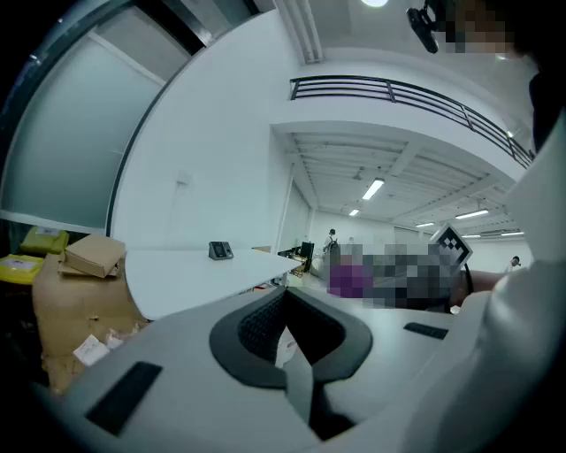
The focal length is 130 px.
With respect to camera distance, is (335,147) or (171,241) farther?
(335,147)

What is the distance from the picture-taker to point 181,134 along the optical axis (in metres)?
0.660

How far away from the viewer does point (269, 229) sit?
2.190 meters

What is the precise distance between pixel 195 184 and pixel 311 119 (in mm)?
1515

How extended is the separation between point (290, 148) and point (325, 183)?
198.9cm

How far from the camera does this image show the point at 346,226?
4773mm

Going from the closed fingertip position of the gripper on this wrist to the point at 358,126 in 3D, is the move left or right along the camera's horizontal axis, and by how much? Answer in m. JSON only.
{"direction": "right", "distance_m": 0.878}

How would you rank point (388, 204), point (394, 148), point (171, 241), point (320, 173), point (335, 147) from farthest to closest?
point (388, 204) → point (320, 173) → point (335, 147) → point (394, 148) → point (171, 241)

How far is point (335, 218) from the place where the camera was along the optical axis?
492.6cm

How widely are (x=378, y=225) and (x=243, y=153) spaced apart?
5064mm

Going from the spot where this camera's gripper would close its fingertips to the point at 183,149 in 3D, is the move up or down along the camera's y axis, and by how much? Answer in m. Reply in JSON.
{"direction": "up", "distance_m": 0.578}

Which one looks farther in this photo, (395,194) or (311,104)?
(395,194)

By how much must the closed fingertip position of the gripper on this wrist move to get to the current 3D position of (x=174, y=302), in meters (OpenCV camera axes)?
(-0.346, 0.184, 0.203)

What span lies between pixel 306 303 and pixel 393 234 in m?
5.746

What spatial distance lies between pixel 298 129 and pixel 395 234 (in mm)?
4958

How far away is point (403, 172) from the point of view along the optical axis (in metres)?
2.046

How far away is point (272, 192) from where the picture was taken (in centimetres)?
207.6

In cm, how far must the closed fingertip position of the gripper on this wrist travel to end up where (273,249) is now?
242.5

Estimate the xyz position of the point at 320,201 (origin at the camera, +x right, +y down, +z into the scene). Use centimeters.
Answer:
(147.2, -98.0, 513.0)

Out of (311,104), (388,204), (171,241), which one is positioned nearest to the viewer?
(171,241)

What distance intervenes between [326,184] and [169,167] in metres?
3.858

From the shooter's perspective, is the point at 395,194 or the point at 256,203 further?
the point at 395,194

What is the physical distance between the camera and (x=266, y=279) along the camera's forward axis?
0.688 m

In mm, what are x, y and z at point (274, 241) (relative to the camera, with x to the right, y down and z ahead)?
(-166, 286, 2494)

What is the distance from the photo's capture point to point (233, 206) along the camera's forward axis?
1321 mm

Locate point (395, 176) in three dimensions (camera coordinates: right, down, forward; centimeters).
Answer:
(213.6, -94.3, 201.2)

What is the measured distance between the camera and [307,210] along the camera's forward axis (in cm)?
523.4
